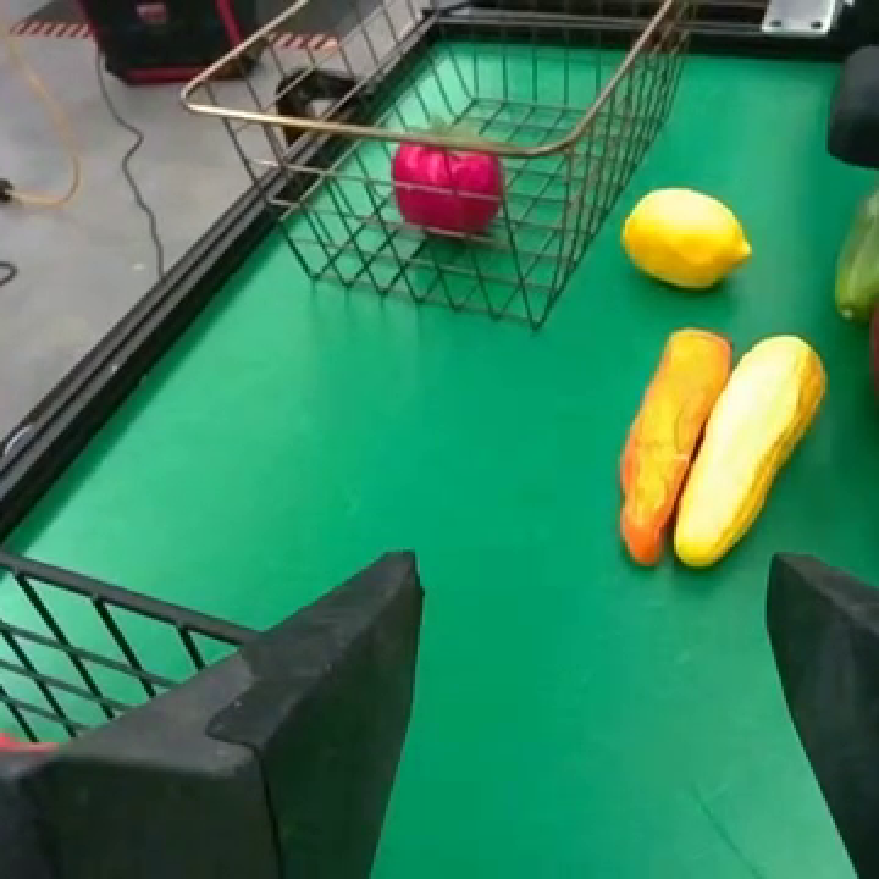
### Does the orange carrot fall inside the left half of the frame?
no

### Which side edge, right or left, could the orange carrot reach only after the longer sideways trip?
left

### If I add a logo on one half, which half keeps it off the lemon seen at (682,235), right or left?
left

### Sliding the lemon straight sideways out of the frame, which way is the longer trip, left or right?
left

